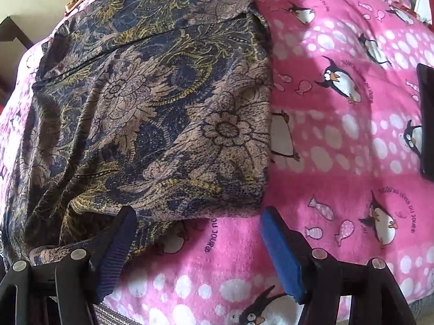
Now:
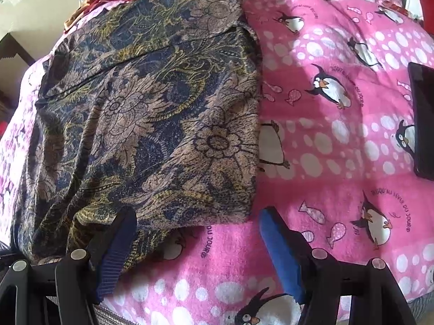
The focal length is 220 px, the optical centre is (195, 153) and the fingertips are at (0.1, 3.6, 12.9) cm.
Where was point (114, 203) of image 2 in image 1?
[112, 191]
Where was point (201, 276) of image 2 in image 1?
[205, 272]
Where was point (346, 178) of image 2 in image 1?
[355, 174]
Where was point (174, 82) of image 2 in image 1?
[179, 66]
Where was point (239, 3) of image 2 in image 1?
out of view
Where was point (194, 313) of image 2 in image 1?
[196, 312]
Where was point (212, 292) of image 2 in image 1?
[217, 289]
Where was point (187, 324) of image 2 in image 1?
[188, 322]
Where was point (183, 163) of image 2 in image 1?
[189, 150]
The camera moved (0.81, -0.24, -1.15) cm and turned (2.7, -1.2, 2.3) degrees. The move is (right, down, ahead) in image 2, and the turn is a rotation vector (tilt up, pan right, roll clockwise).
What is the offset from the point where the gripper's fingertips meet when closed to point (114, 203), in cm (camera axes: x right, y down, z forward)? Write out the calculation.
In image 1: (112, 191)
Lens distortion: small
With the camera's turn undone = (112, 191) rotated by (-2.7, 1.2, -2.3) degrees = (118, 205)
Shift in x = 118 - 114 = 4 px, too small to triangulate
Estimated depth: about 19.8 cm
Right of the camera: about -7.7 cm
Down from the camera: about 4.8 cm
Offset = (right, down, depth) - fingertips = (-7.7, 4.8, 19.8) - (0.1, 3.6, 12.9) = (-7.8, 1.2, 6.9) cm
Between the fingers? no
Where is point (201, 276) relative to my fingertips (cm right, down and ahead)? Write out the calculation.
In image 1: (205, 272)
Lens distortion: large, but it has little effect on this depth
With the camera's turn undone = (205, 272) rotated by (-2.7, 1.2, -2.3) degrees = (215, 285)
Shift in x = 215 - 201 = 14 px
Pixels from centre = 215 - 195 = 20 px
Depth = (focal length * move right - pixels from centre * move ahead) / shift = (220 * 0.81 - 20 * (-1.15)) / 14 = (178.2 - (-23)) / 14 = 201.2 / 14 = 14.4 cm
Right of the camera: about 0.5 cm
Down from the camera: about 9.0 cm
Offset = (right, down, depth) - fingertips = (0.5, 9.0, 14.4) - (0.1, 3.6, 12.9) = (0.4, 5.4, 1.5) cm
Between the fingers? no
